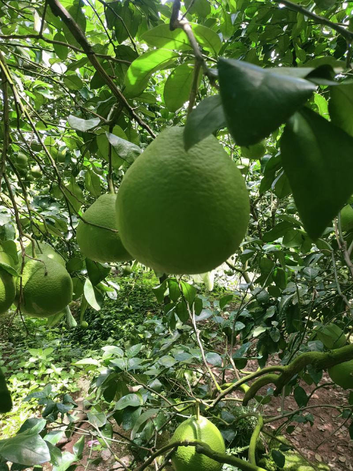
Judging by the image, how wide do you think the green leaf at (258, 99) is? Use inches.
~2.4 inches
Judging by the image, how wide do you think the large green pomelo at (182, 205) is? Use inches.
~6.5 inches
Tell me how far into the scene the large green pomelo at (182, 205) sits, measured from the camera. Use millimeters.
~420 millimeters
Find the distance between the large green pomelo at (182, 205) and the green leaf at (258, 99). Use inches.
~6.2 inches
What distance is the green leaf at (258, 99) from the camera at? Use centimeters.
~29.5 centimeters
